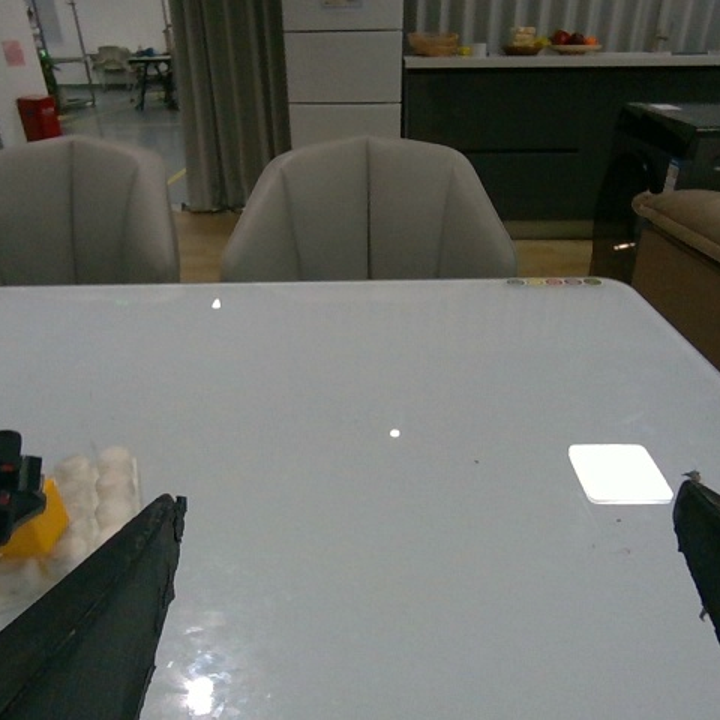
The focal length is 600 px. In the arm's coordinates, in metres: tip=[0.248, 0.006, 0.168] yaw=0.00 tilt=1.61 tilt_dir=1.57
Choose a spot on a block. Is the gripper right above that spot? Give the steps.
Block: pixel (26, 525)
Where the gripper would land: below the image
Offset right in the image ≈ -0.216 m
Offset up in the image ≈ 0.199 m
Image right, in the arm's axes = (cos(yaw), sin(yaw)) = (cos(0.00), sin(0.00)) = (1.000, 0.000)
Image up, in the arm's axes = (-sin(yaw), cos(yaw)) = (0.000, 1.000)
Move = offset right × image right + offset up × image up = -0.216 × (1.000, 0.000) + 0.199 × (0.000, 1.000) = (-0.216, 0.199) m
Goal = tip + move = (0.248, 0.006) + (-0.216, 0.199) = (0.032, 0.205) m
Length of the move = √((-0.216)² + 0.199²) = 0.294 m
Lined up (within 0.02 m)? 0.294 ≥ 0.02, so no
